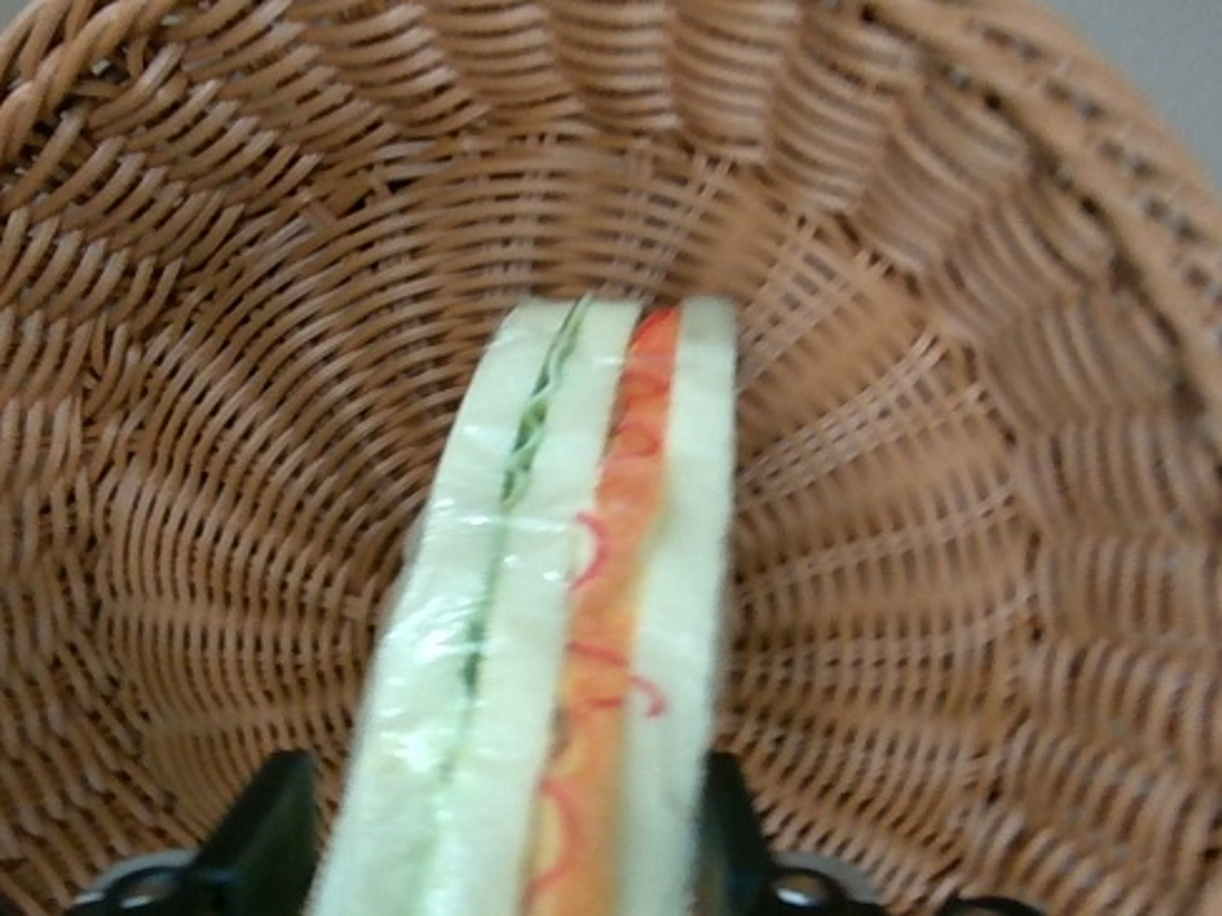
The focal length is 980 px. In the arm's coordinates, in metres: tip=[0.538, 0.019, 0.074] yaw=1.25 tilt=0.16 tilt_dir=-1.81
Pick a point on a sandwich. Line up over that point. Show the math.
Sandwich: at (560, 671)
Going straight down, the gripper lands at: (509, 791)
Gap right in the image ≈ 0.012 m
Gap up in the image ≈ 0.028 m
Image right, in the arm's axes = (cos(yaw), sin(yaw)) = (cos(1.25), sin(1.25)) = (0.315, 0.949)
Image up, in the arm's axes = (-sin(yaw), cos(yaw)) = (-0.949, 0.315)
Move = gap right · image right + gap up · image up = 0.012 · (0.315, 0.949) + 0.028 · (-0.949, 0.315) = (-0.023, 0.020) m
Goal = tip + move = (0.538, 0.019) + (-0.023, 0.020) = (0.515, 0.039) m
Distance to move = √((-0.023)² + 0.020²) = 0.030 m
Lined up to begin with (within 0.02 m)? 0.030 ≥ 0.02, so no
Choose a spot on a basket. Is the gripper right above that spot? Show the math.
Basket: at (99, 495)
Going straight down, the gripper lands at: (509, 791)
Gap right in the image ≈ -0.115 m
Gap up in the image ≈ 0.036 m
Image right, in the arm's axes = (cos(yaw), sin(yaw)) = (cos(1.25), sin(1.25)) = (0.315, 0.949)
Image up, in the arm's axes = (-sin(yaw), cos(yaw)) = (-0.949, 0.315)
Move = gap right · image right + gap up · image up = -0.115 · (0.315, 0.949) + 0.036 · (-0.949, 0.315) = (-0.070, -0.098) m
Goal = tip + move = (0.538, 0.019) + (-0.070, -0.098) = (0.468, -0.079) m
Distance to move = √((-0.070)² + (-0.098)²) = 0.120 m
Lined up (within 0.02 m)? 0.120 ≥ 0.02, so no
